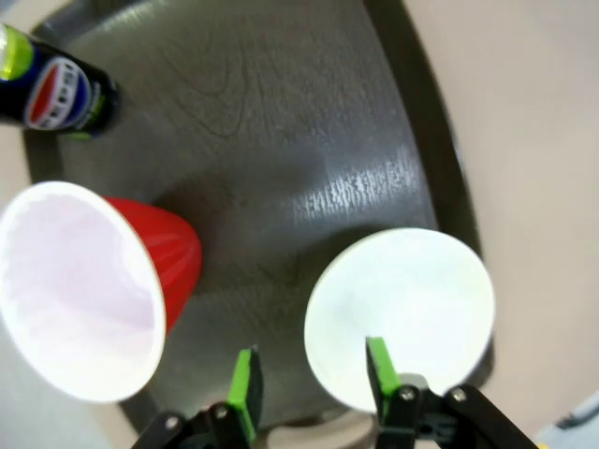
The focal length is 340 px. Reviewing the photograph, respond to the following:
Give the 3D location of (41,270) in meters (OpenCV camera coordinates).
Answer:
(-0.138, 0.021, 0.150)

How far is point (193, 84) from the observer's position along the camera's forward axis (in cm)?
20.5

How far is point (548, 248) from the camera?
23.2 centimetres

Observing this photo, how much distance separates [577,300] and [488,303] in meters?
0.167

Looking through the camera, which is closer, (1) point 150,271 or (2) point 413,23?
(1) point 150,271

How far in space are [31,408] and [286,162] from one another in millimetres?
363

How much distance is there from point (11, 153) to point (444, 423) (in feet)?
1.090

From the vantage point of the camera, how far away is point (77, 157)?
210mm

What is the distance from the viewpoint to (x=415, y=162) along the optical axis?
217mm

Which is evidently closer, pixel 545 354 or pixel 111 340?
pixel 111 340

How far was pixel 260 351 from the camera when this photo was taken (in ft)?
0.772

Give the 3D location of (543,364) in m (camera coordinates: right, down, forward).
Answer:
(0.234, 0.123, 0.237)

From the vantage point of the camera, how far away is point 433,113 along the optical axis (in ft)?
0.671

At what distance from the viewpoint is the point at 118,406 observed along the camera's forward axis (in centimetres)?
24.3

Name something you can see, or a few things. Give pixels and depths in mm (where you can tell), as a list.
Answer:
- can (57, 91): 143 mm
- bare tray floor (281, 141): 212 mm
- bowl (403, 314)

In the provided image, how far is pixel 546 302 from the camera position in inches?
9.18

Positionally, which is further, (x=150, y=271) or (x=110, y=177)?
(x=110, y=177)

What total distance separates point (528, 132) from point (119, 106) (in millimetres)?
313
